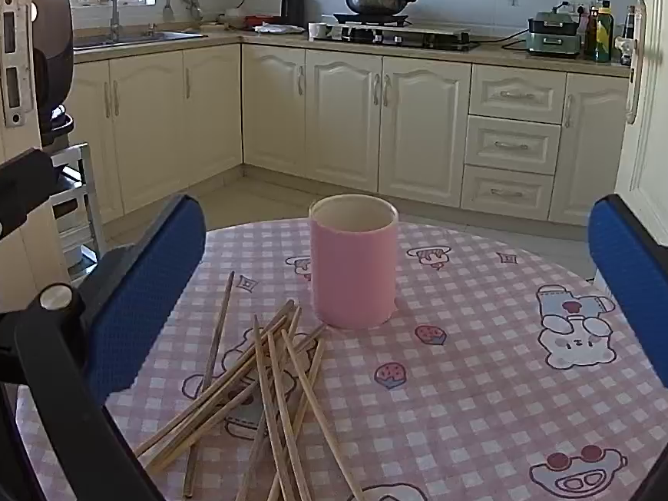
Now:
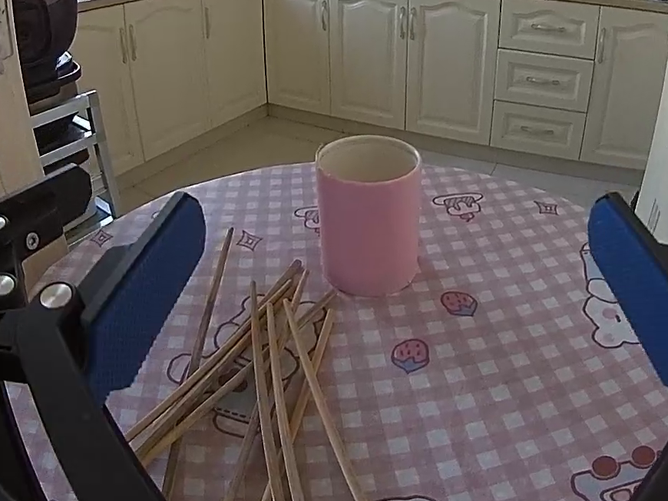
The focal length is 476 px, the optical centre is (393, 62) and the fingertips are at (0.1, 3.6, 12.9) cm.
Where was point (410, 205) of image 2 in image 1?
[389, 253]
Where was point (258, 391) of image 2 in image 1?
[264, 401]
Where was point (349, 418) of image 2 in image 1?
[341, 423]
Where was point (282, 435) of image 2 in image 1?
[287, 435]
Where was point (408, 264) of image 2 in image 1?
[387, 303]
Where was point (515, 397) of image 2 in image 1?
[480, 407]
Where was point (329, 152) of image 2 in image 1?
[321, 207]
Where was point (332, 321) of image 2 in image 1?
[323, 349]
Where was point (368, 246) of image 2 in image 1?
[353, 285]
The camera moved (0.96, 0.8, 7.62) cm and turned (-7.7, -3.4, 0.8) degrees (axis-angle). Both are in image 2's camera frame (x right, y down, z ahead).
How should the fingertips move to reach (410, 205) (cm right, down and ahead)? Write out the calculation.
In image 1: (389, 253)
Lens distortion: too large to triangulate
Estimated depth ≈ 34.0 cm
Right of the camera ≈ 1.2 cm
Down from the camera ≈ 10.6 cm
From the fingertips = (right, down, depth) − fingertips = (1.2, 10.6, 34.0) − (0.1, 3.6, 12.9) = (1.1, 7.0, 21.1) cm
Between the fingers? no
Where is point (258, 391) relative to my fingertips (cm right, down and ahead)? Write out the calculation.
In image 1: (264, 401)
Lens distortion: too large to triangulate
Estimated depth ≈ 23.2 cm
Right of the camera ≈ -8.3 cm
Down from the camera ≈ 20.3 cm
From the fingertips = (right, down, depth) − fingertips = (-8.3, 20.3, 23.2) − (0.1, 3.6, 12.9) = (-8.4, 16.7, 10.3) cm
Between the fingers? no
